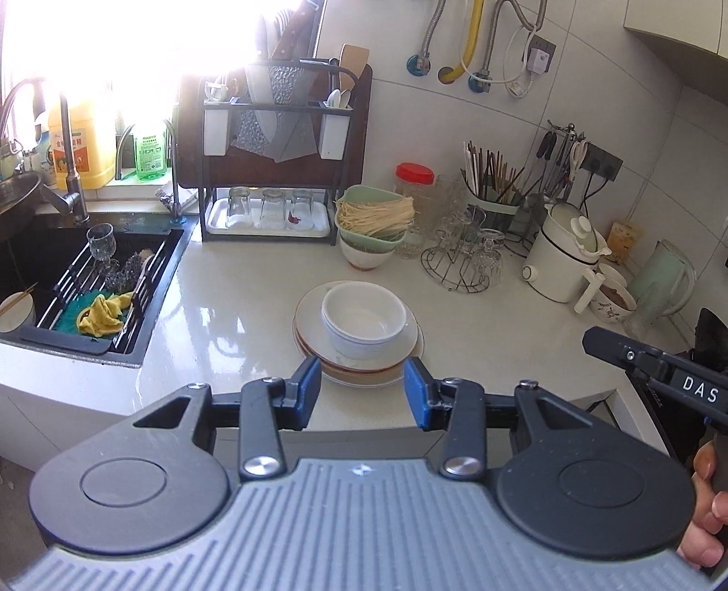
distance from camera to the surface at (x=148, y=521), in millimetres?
38
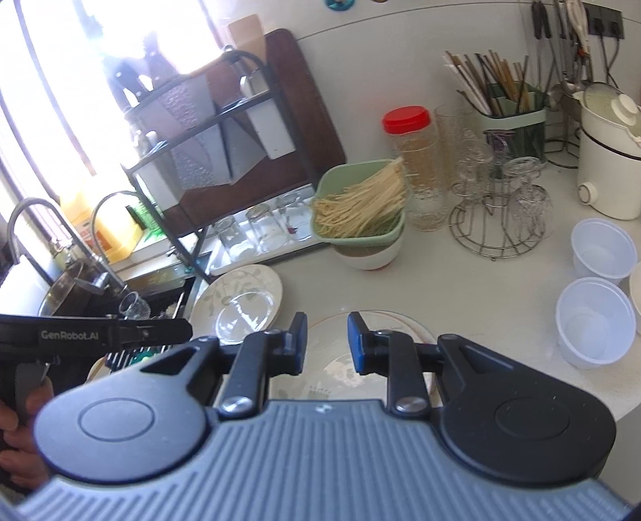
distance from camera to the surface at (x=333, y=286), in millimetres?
467
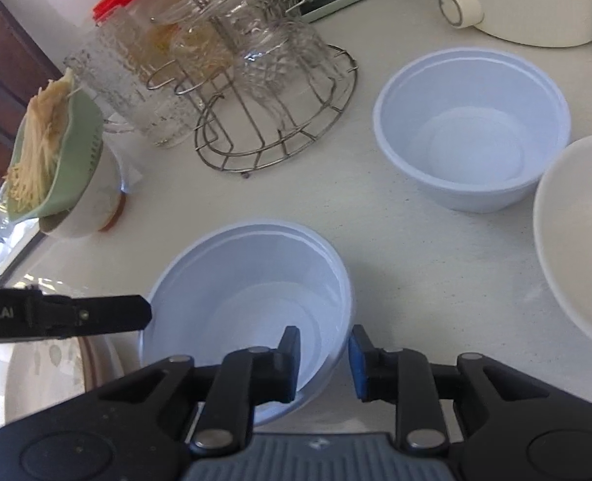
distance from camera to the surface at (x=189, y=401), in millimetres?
79
